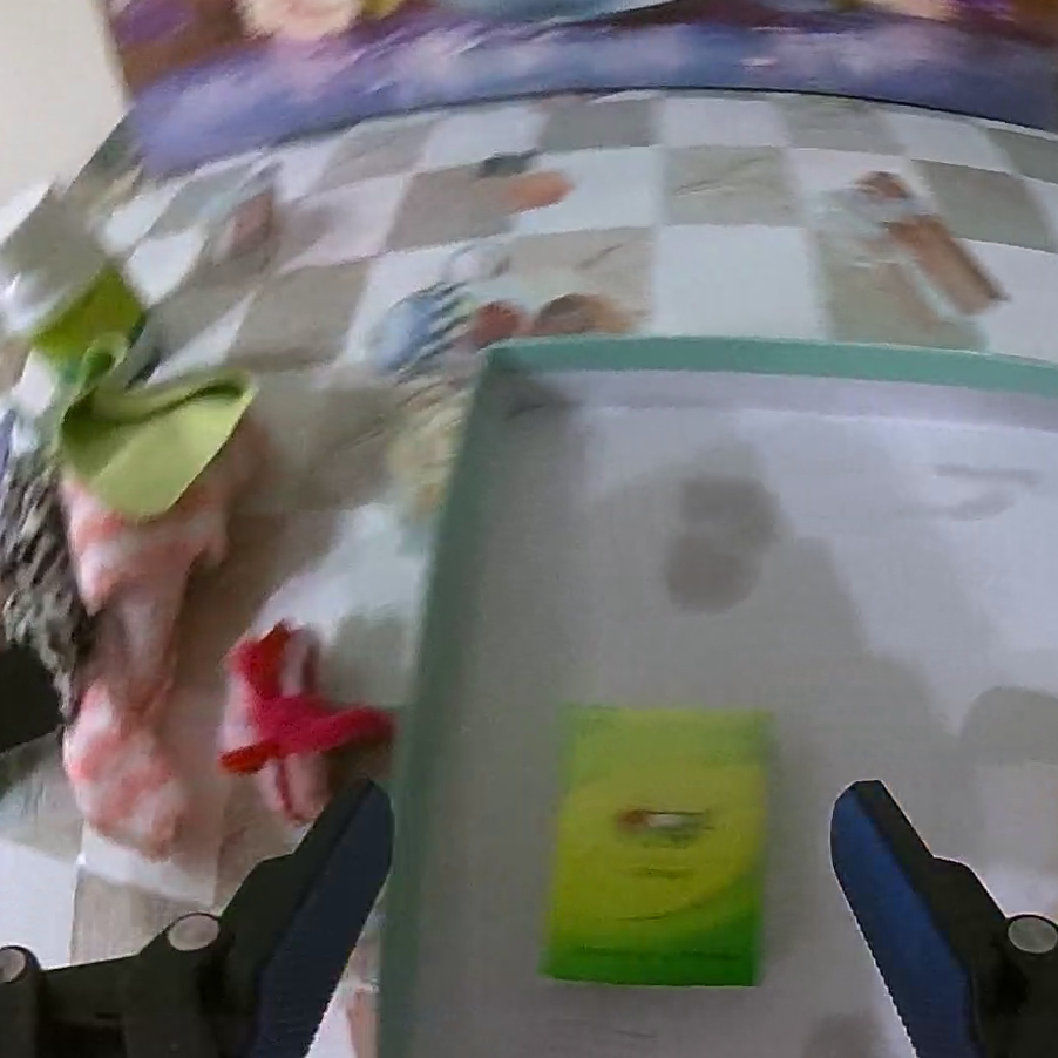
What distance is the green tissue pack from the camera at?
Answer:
153 millimetres
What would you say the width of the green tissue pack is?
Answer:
45 millimetres
